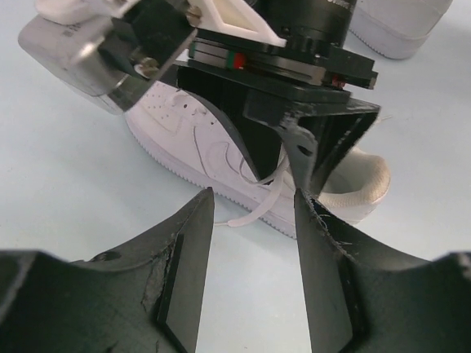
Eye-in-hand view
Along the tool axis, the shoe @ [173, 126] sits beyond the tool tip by 0.13m.
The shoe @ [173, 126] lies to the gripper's left.
